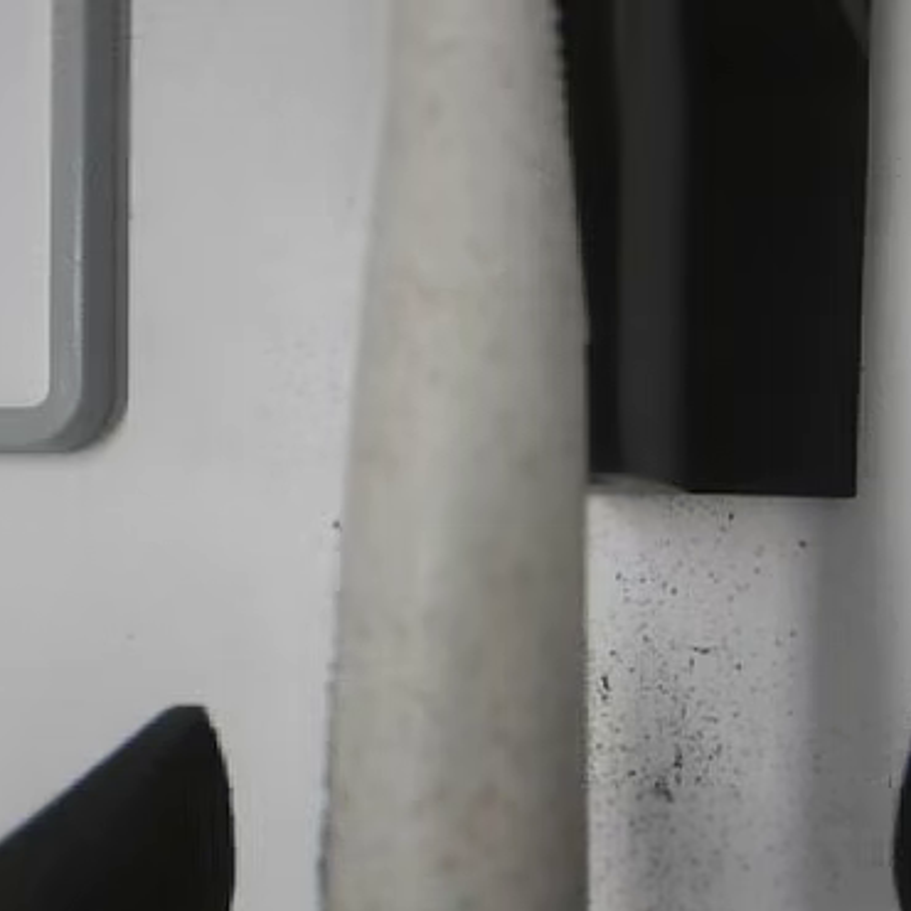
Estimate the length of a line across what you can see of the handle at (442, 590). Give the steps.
True size: about 1.7 cm
Endpoints: (340, 589), (583, 592)
Apparent size = sqrt((583 - 340)^2 + (592 - 589)^2) = 243 px
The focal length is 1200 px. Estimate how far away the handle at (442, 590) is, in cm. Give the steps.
Distance = focal length * true size / apparent size = 1200 * 1.7 / 243 = 8.4 cm
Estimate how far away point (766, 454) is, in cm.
21.6
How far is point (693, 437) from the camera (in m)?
0.216
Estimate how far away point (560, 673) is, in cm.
8.5
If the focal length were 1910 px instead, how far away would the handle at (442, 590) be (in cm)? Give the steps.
Distance = focal length * true size / apparent size = 1910 * 1.7 / 243 = 13.4 cm
